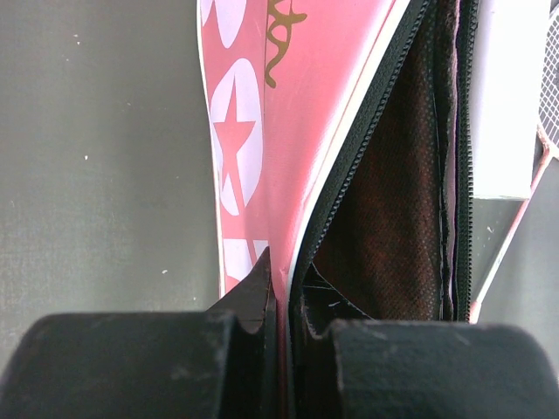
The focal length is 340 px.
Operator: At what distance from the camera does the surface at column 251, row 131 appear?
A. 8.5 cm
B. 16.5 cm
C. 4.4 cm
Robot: B
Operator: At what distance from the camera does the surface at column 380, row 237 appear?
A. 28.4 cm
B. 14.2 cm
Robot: B
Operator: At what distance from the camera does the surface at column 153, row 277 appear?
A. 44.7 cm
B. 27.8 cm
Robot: B
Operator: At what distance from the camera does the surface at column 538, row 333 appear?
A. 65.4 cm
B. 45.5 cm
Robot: B
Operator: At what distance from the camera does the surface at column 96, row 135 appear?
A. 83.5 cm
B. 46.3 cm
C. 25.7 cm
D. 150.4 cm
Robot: C
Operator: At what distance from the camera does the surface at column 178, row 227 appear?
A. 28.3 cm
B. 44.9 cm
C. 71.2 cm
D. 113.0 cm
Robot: A
